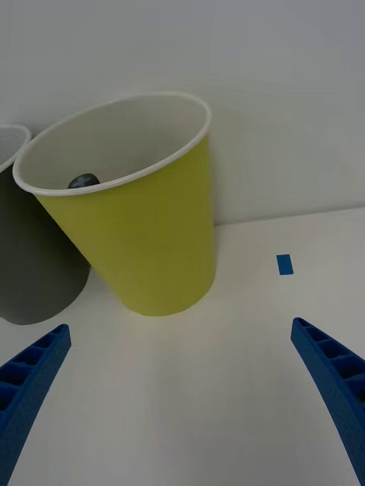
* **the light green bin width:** 7.0 inches
